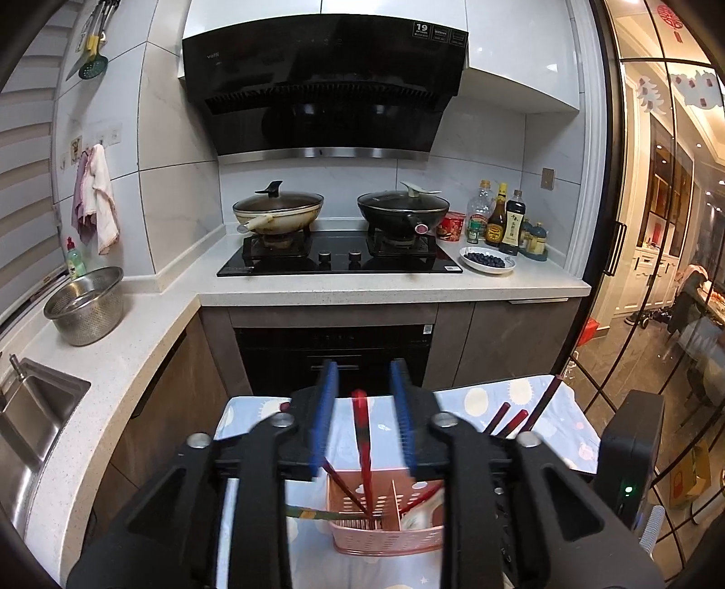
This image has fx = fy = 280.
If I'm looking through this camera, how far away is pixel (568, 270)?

Roughly 90.1cm from the viewpoint.

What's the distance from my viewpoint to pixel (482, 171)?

The camera is 115.4cm from pixel (482, 171).

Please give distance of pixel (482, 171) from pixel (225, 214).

~122.5cm

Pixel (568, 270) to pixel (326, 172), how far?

~109.8cm

